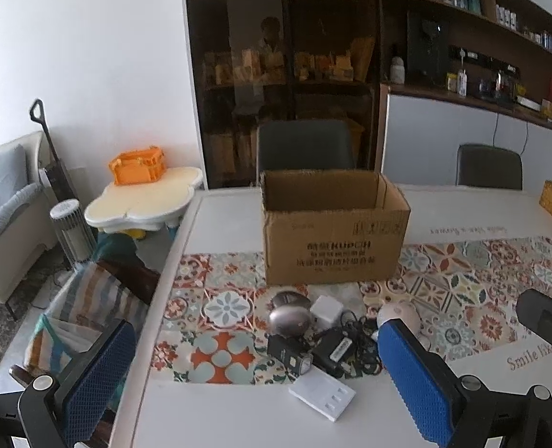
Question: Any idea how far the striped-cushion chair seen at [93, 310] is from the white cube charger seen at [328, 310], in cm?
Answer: The distance is about 39.2 cm.

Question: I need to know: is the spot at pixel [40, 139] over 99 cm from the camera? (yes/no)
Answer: Yes

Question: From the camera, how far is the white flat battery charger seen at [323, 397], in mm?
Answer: Roughly 310 mm from the viewpoint.

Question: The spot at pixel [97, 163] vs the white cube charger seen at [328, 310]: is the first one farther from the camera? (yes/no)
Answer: Yes

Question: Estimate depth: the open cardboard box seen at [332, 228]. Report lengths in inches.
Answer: Roughly 16.8 in from the viewpoint.

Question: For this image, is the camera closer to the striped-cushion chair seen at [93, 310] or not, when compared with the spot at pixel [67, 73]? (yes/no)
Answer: Yes

